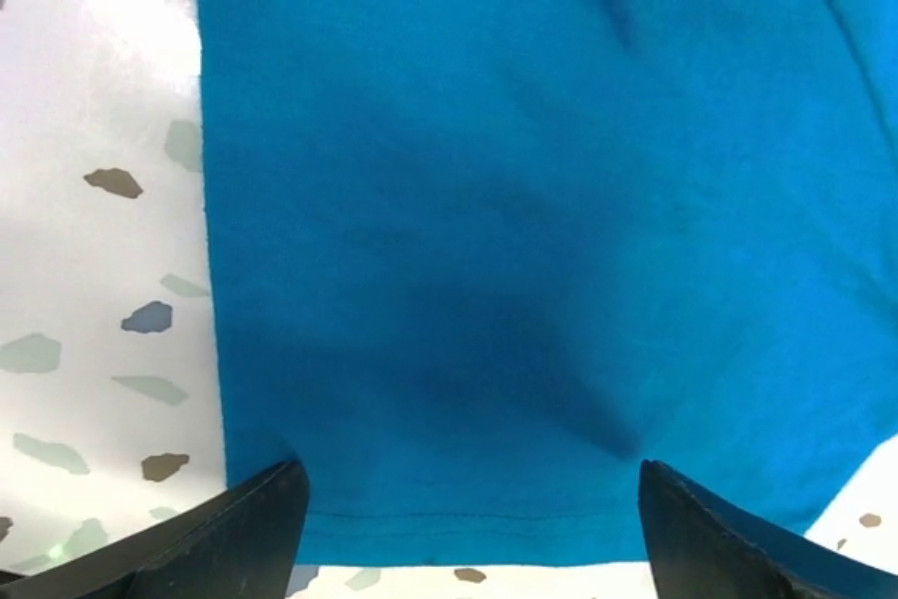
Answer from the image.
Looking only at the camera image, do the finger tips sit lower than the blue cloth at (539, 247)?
yes

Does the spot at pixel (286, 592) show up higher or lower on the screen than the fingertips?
lower

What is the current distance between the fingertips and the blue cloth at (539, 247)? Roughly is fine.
roughly 6 centimetres

